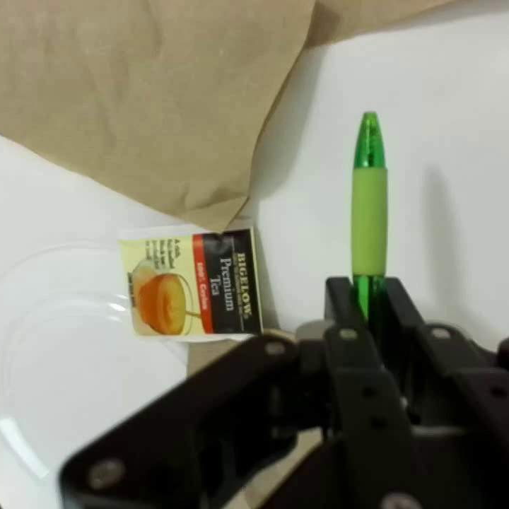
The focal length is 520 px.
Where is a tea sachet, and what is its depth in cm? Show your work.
Position in the image: (193, 283)
Edge pixels: (186, 234), (195, 341)
Apparent size = √((195 - 186)² + (341 - 234)²) = 107 px
True size ≈ 4.9 cm
Distance from the camera = focal length × true size / apparent size = 520 × 4.9 / 107 = 23.8 cm
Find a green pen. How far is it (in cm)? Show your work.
Position in the image: (370, 218)
Edge pixels: (369, 112), (369, 317)
Apparent size = 317 - 112 = 205 px
True size ≈ 6.2 cm
Distance from the camera = focal length × true size / apparent size = 520 × 6.2 / 205 = 15.7 cm
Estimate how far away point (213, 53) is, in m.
0.197
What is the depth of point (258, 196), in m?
0.219
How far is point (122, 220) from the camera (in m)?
0.243
